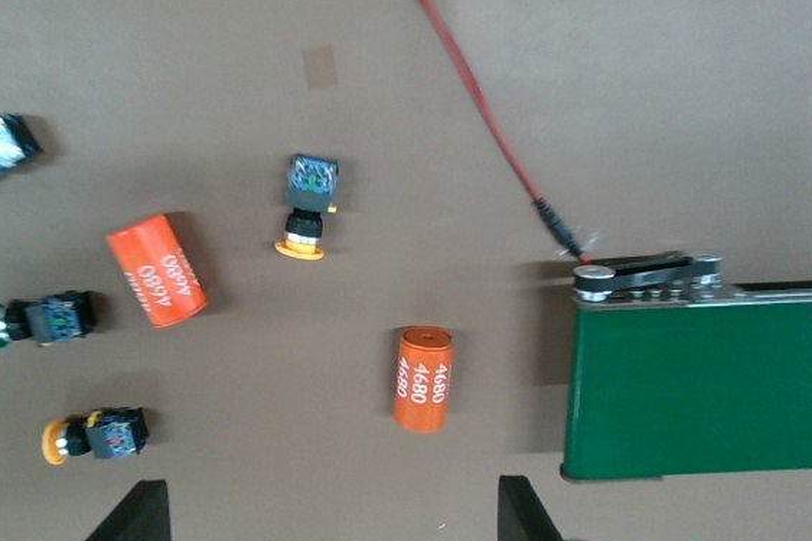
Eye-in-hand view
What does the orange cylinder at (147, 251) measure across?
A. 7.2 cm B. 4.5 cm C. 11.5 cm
B
